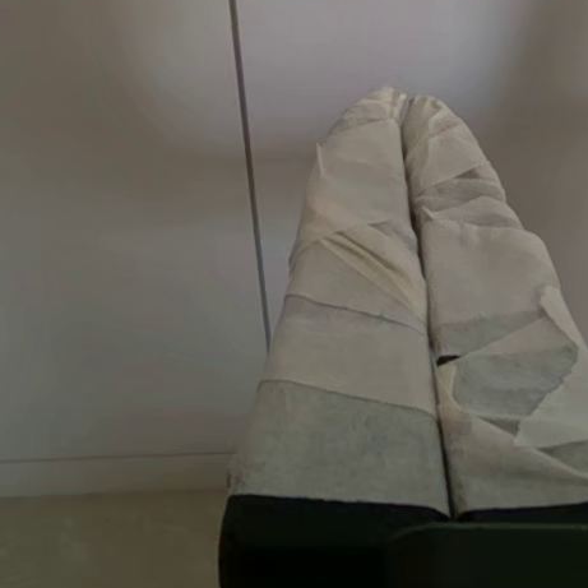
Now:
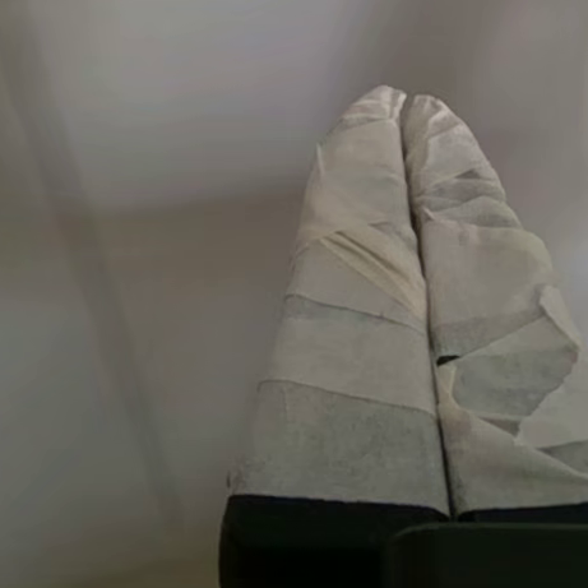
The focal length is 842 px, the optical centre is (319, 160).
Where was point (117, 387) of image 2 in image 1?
[251, 302]
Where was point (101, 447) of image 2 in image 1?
[225, 358]
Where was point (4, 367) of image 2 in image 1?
[157, 264]
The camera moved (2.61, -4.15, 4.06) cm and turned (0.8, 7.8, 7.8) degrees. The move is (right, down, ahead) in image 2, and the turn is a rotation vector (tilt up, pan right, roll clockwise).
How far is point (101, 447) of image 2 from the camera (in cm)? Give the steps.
Match in image 1: (225, 358)
Lens distortion: small
With the camera's turn undone = (225, 358) rotated by (-0.8, -7.8, -7.8) degrees = (136, 394)
Disparity in y = 394 - 447 = -53 px
Pixels from centre = 394 - 160 = 234 px
Depth = (focal length * move down - pixels from centre * move ahead) / disparity = (842 * (-4.15) - 234 * 4.06) / (-53) = (-3494.3 - 950.04) / (-53) = -4444.34 / (-53) = 83.9 cm
